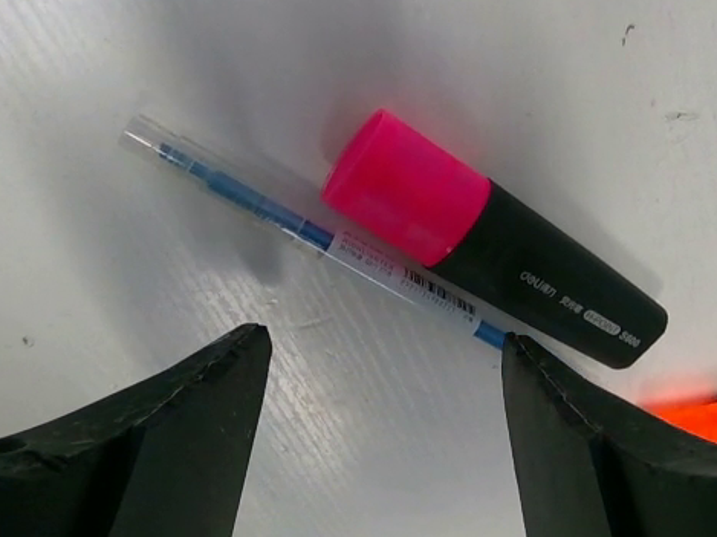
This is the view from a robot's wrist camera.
> the depth at the point at column 399, row 273?
A. 32.3 centimeters
B. 16.1 centimeters
C. 64.6 centimeters
D. 8.1 centimeters
B.
> Distance of the point at column 648, row 305 from the lens?
A. 16.3 centimeters
B. 34.5 centimeters
A.
> Camera distance of the point at column 275, row 514?
A. 6.9 centimeters
B. 11.9 centimeters
C. 20.4 centimeters
C.
> What's the distance from my viewpoint to the point at column 361, row 360?
A. 31.8 centimeters
B. 17.6 centimeters
C. 5.4 centimeters
D. 9.8 centimeters
B.
> Range to the point at column 580, row 149?
A. 52.5 centimeters
B. 15.0 centimeters
C. 28.1 centimeters
D. 8.0 centimeters
B.
> Judging from the image, how far is the point at column 361, row 360 from the point at column 399, row 273?
A. 3.1 centimeters
B. 5.4 centimeters
A.
> How far does the camera sit from the point at column 335, row 384?
A. 18.0 centimeters
B. 27.9 centimeters
A.
> For this image, determine the depth of the point at column 43, row 309.
A. 16.2 centimeters
B. 8.3 centimeters
A.
